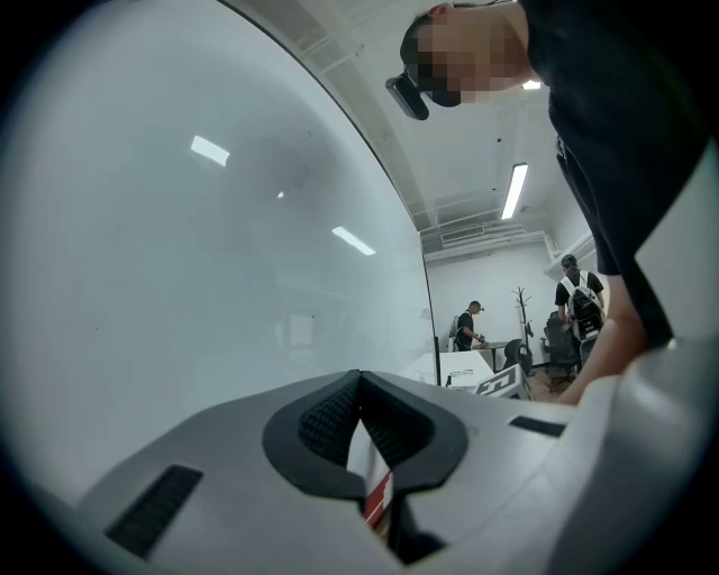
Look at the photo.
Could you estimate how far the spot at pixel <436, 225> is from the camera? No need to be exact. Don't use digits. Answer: Three hundred thirty-six centimetres
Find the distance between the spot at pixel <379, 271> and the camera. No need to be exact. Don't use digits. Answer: Thirty-three centimetres
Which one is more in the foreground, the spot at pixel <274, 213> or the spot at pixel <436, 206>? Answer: The spot at pixel <274, 213>
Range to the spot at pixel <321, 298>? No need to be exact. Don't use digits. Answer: Eighteen centimetres
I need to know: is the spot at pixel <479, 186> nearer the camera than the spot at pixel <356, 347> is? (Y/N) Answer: N
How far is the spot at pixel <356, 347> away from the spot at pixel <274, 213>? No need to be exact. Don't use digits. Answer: Nineteen centimetres
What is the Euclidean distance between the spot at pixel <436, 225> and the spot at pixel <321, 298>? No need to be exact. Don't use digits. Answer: Three hundred eighty-seven centimetres
